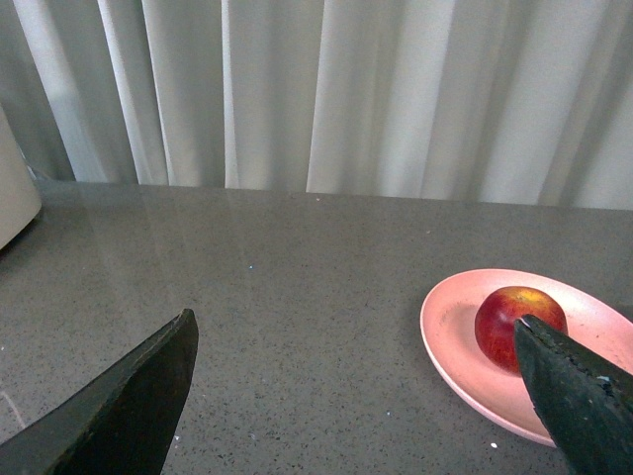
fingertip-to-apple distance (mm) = 315
